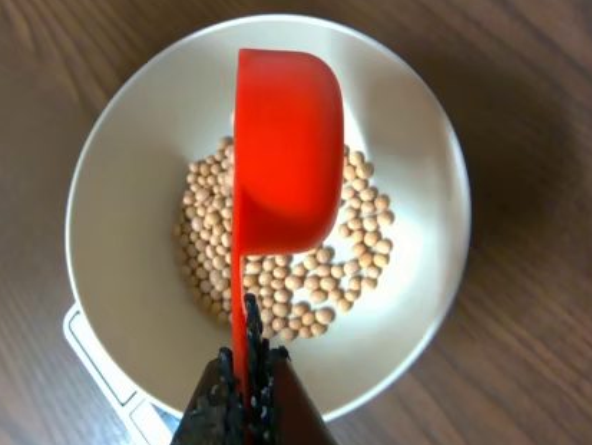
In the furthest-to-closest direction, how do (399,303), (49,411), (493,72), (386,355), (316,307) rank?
(49,411)
(493,72)
(316,307)
(399,303)
(386,355)

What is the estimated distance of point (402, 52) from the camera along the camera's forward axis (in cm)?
28.7

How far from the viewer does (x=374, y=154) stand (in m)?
0.231

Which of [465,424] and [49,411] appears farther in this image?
[49,411]

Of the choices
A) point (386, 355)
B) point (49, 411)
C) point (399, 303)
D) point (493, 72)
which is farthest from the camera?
point (49, 411)

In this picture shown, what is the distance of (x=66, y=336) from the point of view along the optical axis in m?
0.291

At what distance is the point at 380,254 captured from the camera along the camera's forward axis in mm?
227

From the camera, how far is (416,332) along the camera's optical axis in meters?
0.169

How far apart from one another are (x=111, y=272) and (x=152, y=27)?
0.671 ft

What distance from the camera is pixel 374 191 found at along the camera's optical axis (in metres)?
0.233

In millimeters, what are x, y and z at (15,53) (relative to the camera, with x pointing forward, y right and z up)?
(361, -234, 141)

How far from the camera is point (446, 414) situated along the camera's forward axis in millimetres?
250

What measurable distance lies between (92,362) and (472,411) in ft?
0.730

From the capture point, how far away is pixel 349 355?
204 millimetres

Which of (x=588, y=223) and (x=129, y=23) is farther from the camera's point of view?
(x=129, y=23)

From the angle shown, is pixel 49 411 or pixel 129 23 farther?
pixel 129 23

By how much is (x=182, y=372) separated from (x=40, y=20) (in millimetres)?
323

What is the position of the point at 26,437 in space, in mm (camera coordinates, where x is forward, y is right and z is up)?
(301, -188, -151)

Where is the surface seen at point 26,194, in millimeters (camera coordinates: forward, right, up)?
(334, -207, 22)

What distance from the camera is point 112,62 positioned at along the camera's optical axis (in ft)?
1.101

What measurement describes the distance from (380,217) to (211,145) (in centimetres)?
9.6

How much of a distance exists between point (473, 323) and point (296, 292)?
95mm

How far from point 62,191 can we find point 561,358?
0.325m
